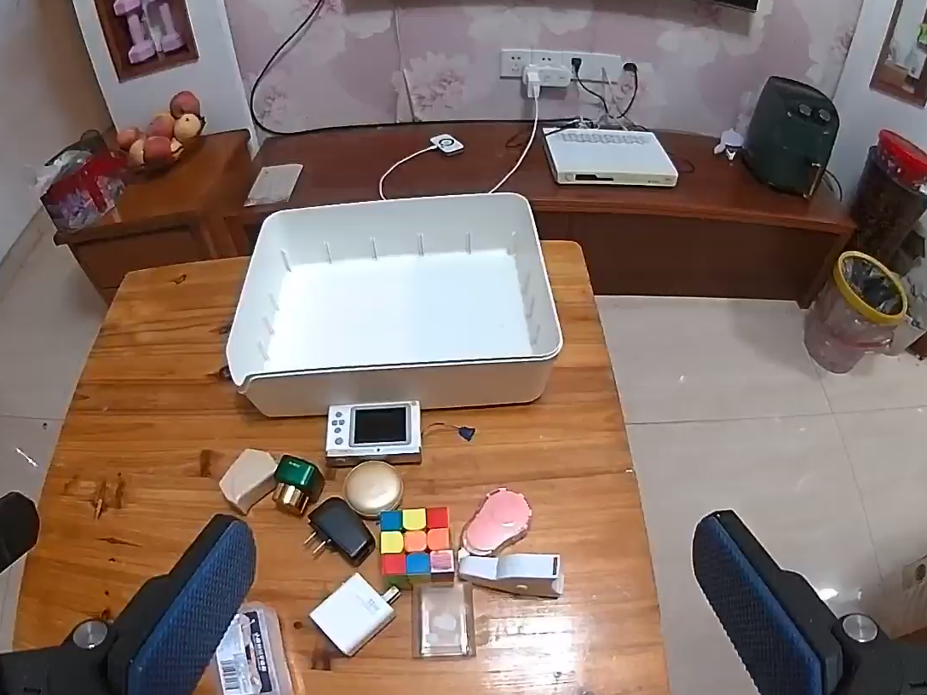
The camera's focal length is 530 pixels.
The colour cube is at a depth of 38 cm.
The colour cube is approximately 5 cm in width.
